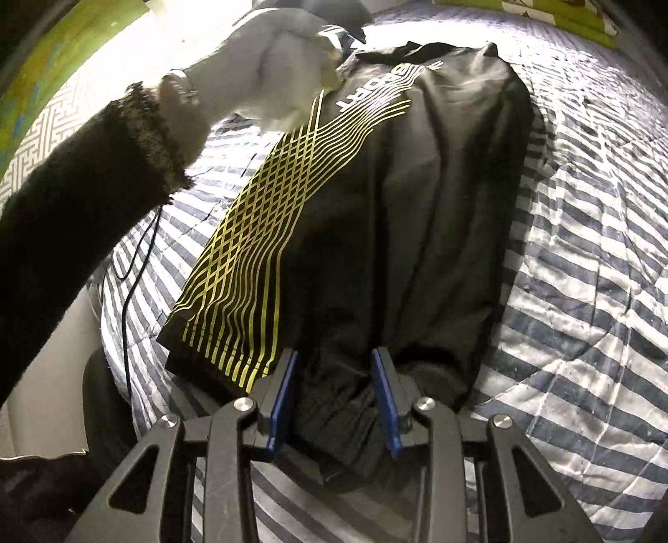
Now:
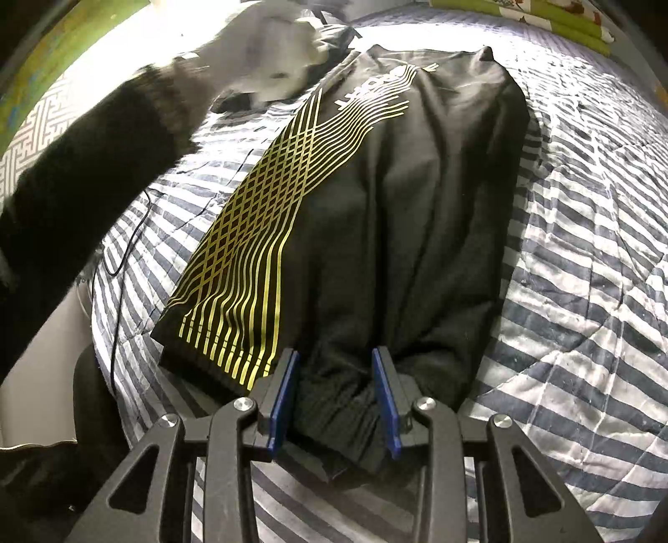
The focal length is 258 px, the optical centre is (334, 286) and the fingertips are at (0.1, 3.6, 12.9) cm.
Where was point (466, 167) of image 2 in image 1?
[467, 167]
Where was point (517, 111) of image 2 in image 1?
[521, 108]
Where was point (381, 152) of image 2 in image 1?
[381, 153]
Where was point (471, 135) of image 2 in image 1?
[472, 134]
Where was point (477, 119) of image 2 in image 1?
[480, 117]
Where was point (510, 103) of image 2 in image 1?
[514, 100]
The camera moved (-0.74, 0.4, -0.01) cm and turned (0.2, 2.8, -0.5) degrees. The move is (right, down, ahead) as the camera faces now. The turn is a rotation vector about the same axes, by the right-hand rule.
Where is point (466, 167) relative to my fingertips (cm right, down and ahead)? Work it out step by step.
Same point in image 1: (467, 167)
Lens distortion: too large to triangulate
Depth by eye ~ 12.3 cm
Right of the camera ~ 7.6 cm
Down from the camera ~ -6.9 cm
From the fingertips = (right, down, depth) - fingertips = (7.6, -6.9, 12.3) - (0.1, 3.6, 12.9) = (7.5, -10.5, -0.6) cm
Between the fingers? no
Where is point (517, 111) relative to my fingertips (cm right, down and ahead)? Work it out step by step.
Same point in image 1: (521, 108)
Lens distortion: too large to triangulate
Depth by eye ~ 12.2 cm
Right of the camera ~ 13.8 cm
Down from the camera ~ -13.1 cm
From the fingertips = (right, down, depth) - fingertips = (13.8, -13.1, 12.2) - (0.1, 3.6, 12.9) = (13.7, -16.7, -0.7) cm
Between the fingers? no
